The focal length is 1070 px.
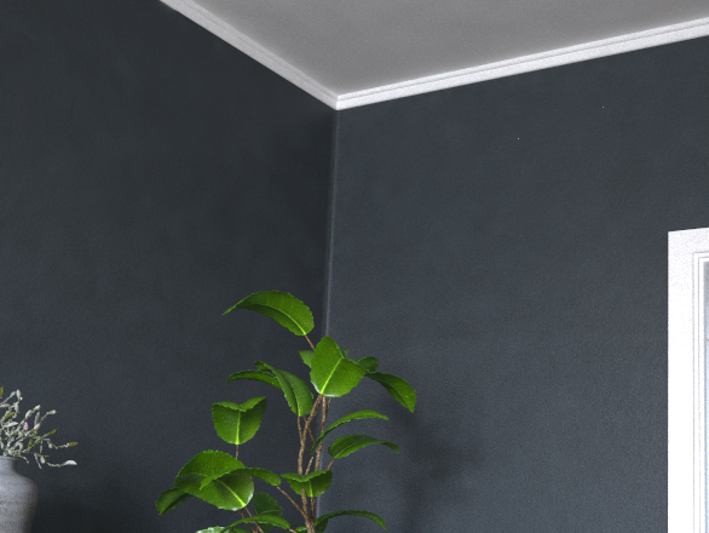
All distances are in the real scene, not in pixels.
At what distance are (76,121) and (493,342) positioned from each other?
1.61m

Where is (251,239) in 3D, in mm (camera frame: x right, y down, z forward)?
(-372, -96, 3877)

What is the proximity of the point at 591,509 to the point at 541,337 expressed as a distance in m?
0.61

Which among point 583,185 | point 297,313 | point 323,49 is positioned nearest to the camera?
point 297,313

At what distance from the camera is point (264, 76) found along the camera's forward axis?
4.04 m

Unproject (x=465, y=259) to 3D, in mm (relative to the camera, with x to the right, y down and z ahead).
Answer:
(407, -23, 3958)

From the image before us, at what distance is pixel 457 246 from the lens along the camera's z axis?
399cm

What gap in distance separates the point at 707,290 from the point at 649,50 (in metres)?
0.85

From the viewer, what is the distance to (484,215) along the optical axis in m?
3.96

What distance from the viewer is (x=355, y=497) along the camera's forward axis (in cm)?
398

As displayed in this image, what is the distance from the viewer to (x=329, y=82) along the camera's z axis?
4.31 m

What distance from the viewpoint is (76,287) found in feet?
10.3

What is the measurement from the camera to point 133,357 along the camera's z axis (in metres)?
3.32

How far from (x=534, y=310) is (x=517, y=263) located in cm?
19

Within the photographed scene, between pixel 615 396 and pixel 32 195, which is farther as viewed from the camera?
pixel 615 396

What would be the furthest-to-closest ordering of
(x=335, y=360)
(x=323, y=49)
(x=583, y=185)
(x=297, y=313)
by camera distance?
(x=323, y=49)
(x=583, y=185)
(x=297, y=313)
(x=335, y=360)

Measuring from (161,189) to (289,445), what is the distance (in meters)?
1.09

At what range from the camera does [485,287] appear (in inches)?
153

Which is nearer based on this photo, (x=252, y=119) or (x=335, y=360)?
(x=335, y=360)

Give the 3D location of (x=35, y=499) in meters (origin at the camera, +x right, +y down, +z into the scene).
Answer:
(-0.75, 0.55, 2.49)

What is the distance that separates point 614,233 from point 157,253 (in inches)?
60.2

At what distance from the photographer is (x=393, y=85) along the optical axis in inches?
169

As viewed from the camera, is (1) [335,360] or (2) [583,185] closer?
(1) [335,360]
